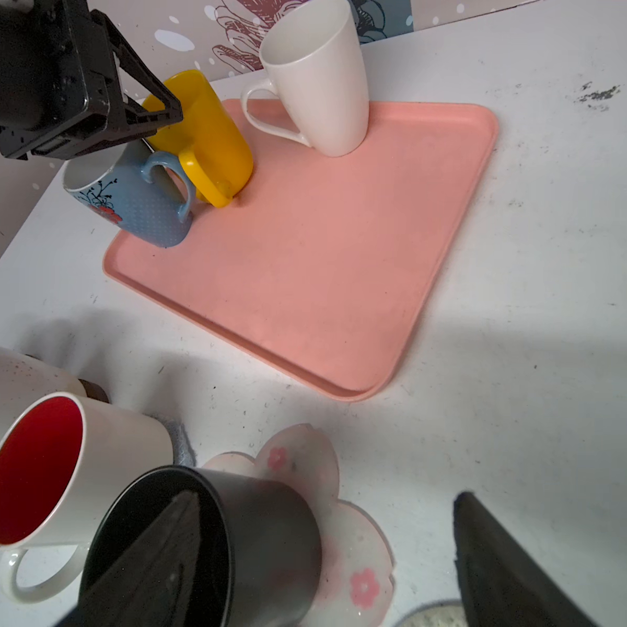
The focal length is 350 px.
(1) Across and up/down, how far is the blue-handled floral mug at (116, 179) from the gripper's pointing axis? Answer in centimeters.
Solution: Move the gripper 18.2 centimeters left and 4.3 centimeters up.
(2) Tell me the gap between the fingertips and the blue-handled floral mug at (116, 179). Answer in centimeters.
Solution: About 32.7 centimeters straight-line.
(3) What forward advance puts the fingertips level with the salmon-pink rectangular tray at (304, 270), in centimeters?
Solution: About 23.4 centimeters, forward only.
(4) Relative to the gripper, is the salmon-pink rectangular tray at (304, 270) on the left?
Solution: Yes
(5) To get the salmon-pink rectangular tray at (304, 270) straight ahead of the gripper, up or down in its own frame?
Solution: It's down.
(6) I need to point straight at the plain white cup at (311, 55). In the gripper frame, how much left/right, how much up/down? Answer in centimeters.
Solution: Aligning the claw with the plain white cup at (311, 55) in the gripper frame takes 0.7 centimeters left and 12.8 centimeters up.
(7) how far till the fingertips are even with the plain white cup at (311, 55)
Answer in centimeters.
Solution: 25.9 centimeters forward.
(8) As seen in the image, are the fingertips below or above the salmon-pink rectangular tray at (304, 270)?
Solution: In the image, the fingertips are below the salmon-pink rectangular tray at (304, 270).
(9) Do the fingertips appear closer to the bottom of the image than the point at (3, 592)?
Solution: No.
